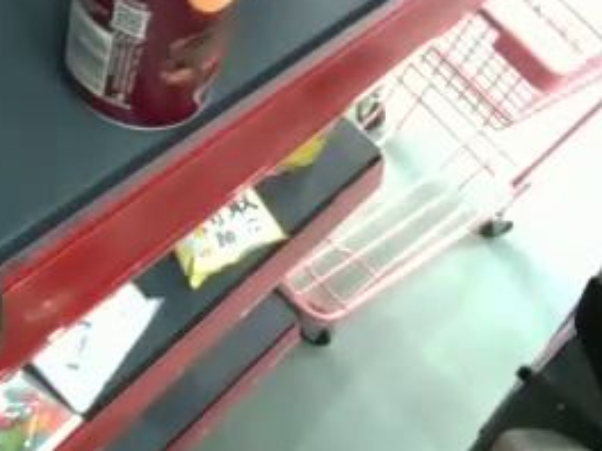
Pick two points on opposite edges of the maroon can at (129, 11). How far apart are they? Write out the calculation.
True size ≈ 5.9 cm
Endpoints: (69, 5), (227, 22)
Size in the image = √((227 − 69)² + (22 − 5)²) = 159 px
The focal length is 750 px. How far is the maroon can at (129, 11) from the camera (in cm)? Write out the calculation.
Distance from the camera = focal length × true size ÷ size in the image = 750 × 5.9 ÷ 159 = 27.8 cm
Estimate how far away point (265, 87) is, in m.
0.345
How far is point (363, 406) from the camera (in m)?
1.388
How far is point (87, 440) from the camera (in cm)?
69.6
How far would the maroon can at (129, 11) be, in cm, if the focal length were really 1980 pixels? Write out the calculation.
Distance from the camera = focal length × true size ÷ size in the image = 1980 × 5.9 ÷ 159 = 73.5 cm
